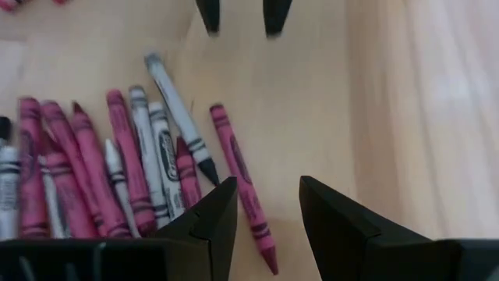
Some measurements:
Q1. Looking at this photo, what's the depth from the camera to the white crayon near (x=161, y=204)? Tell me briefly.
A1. I'd estimate 12.0 cm.

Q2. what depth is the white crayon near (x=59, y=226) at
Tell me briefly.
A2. The depth is 11.2 cm.

